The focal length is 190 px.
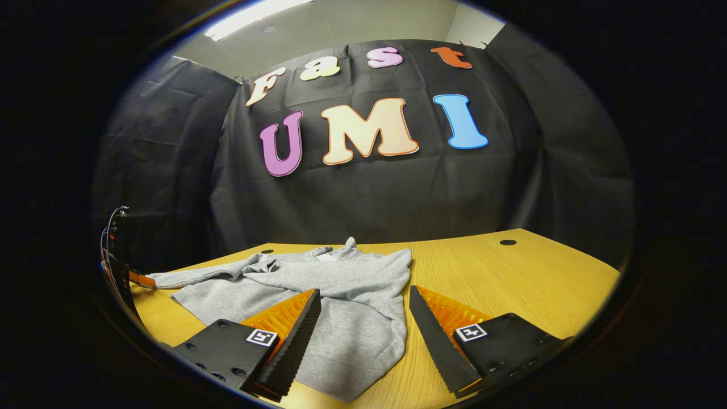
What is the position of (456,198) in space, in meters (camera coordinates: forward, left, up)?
(0.605, -0.335, 0.047)

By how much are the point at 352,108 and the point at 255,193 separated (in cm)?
65.1

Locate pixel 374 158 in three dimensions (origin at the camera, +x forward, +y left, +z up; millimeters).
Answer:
(653, -37, 216)

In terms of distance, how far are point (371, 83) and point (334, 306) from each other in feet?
3.001

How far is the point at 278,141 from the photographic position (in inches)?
29.33

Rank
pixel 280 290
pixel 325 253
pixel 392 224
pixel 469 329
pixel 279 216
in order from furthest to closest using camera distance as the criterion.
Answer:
1. pixel 279 216
2. pixel 392 224
3. pixel 325 253
4. pixel 280 290
5. pixel 469 329

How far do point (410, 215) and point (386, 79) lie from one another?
2.312 feet

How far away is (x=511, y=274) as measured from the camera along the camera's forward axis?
0.826 feet

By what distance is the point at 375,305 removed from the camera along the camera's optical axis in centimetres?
22.5

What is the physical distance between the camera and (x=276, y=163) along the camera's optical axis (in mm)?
750

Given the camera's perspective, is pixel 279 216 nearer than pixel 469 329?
No

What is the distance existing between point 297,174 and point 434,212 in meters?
0.579

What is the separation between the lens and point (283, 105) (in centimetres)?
72.4

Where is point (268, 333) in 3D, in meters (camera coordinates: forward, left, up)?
(0.064, 0.051, -0.074)

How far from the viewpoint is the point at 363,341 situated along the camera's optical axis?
0.153 m

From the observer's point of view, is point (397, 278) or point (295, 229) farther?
point (295, 229)

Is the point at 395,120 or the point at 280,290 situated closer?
the point at 280,290

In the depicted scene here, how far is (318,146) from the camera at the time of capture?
69.8cm

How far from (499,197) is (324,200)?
70.1 cm

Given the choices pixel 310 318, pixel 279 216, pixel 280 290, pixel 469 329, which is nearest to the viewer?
pixel 469 329

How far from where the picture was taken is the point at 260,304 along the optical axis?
0.225 m

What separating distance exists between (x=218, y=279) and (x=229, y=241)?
0.705m

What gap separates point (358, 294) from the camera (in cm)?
25.9
